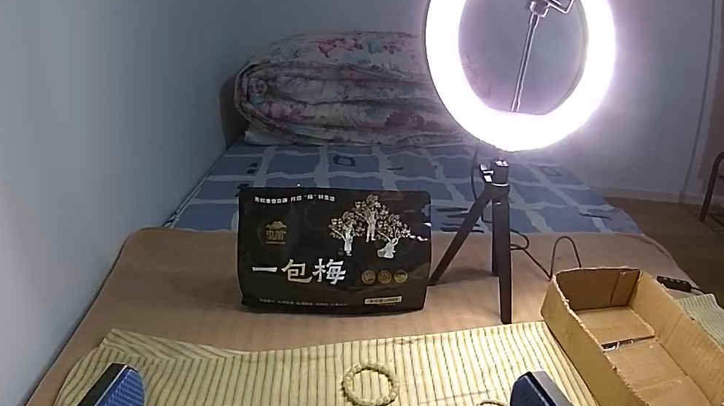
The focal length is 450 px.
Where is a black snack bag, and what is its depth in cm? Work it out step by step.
Position in the image: (314, 249)
Endpoints: (238, 248), (430, 253)
Size in pixels = sqrt((430 - 238)**2 + (253 - 248)**2) = 192 px
Real size ~ 23.3 cm
Depth = focal length * real size / size in pixels = 450 * 23.3 / 192 = 54.6 cm
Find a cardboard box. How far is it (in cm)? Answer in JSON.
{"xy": [665, 384], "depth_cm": 39.2}
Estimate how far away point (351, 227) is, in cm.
54.0
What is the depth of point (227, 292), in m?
0.59
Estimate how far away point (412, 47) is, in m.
1.17
